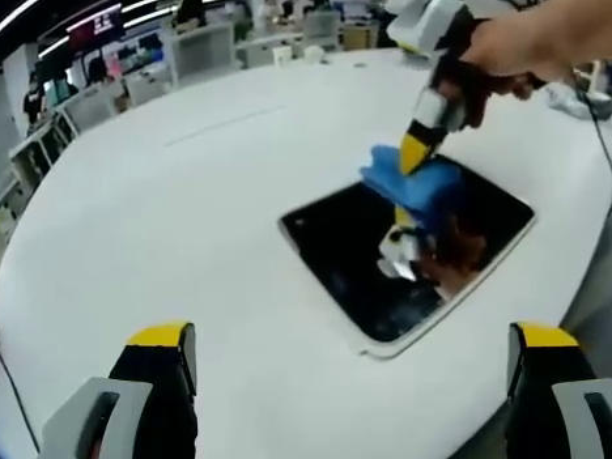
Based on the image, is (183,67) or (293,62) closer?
(293,62)

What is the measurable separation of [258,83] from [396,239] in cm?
75.3

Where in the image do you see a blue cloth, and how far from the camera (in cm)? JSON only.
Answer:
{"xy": [421, 187], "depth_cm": 24.9}

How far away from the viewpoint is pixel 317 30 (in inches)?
109.66

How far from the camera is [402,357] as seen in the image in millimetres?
161

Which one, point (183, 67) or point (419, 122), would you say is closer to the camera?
point (419, 122)

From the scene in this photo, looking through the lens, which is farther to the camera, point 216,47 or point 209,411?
point 216,47

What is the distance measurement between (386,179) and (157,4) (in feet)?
16.960

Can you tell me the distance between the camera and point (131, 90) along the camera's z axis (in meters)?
2.419

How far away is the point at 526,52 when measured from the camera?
129 millimetres

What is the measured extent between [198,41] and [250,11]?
10.659ft

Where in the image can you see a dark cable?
(607,154)

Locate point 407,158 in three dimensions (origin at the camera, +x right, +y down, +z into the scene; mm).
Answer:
(101, -70, 258)

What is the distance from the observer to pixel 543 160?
301mm

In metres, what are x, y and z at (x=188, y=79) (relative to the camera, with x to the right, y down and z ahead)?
(-0.840, -0.991, 1.579)

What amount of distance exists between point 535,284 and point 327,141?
0.329 m

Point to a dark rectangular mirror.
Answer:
[336,256]

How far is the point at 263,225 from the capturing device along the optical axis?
0.906ft

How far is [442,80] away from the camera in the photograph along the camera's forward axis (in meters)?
0.190

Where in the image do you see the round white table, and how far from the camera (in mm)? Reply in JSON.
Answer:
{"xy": [158, 211], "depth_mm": 321}

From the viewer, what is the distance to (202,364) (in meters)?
0.175
